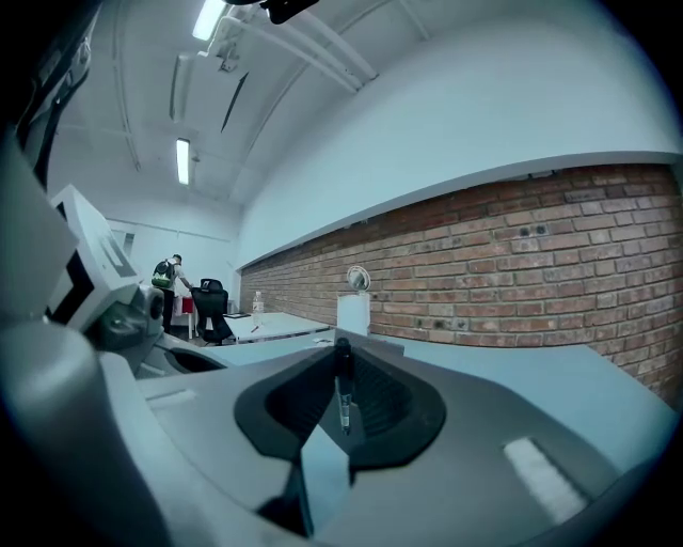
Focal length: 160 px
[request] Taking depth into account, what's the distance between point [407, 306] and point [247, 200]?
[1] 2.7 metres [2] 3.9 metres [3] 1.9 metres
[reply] 2
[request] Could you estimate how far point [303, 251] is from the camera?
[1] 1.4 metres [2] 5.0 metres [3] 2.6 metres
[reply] 1
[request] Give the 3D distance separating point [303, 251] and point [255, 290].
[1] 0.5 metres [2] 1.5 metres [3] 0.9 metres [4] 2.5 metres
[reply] 2
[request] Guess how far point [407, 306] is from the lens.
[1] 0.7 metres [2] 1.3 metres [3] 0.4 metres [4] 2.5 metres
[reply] 1
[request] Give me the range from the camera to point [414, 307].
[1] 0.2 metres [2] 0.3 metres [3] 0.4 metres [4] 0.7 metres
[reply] 4
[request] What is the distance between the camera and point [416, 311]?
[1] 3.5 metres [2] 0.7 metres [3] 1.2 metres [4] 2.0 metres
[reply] 2
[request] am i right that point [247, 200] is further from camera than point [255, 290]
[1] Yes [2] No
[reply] 1
